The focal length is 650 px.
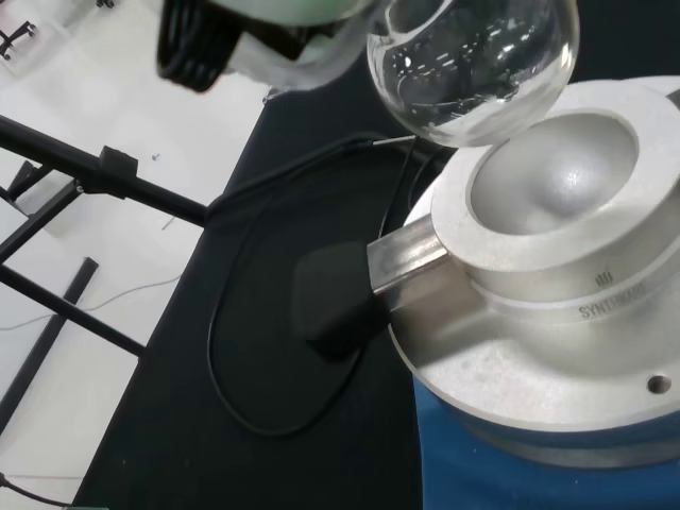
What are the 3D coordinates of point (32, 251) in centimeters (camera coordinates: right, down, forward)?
(-128.4, -2.0, 270.9)

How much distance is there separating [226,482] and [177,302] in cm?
18.7

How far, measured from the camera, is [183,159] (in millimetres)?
2543

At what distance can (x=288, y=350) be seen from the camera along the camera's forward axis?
0.406 metres

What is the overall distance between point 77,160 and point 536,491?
1.565ft

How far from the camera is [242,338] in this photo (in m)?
0.438

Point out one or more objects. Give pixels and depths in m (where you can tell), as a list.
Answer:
- clear round-bottom flask [474,65]
- black plug [341,304]: 0.219 m

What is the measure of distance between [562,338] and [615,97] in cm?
7.7

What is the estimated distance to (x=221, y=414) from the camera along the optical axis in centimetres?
40.2

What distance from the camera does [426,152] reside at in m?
0.450

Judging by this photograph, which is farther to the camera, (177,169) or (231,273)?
(177,169)

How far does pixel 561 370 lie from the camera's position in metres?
0.186

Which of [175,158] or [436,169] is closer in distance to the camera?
[436,169]

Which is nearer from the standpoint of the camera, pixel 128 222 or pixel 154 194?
pixel 154 194

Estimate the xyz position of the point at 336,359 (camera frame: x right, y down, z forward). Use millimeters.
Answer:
(-2, 36, 224)

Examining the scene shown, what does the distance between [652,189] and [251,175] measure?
440mm

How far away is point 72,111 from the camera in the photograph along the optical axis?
12.242ft

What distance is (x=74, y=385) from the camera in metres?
2.022
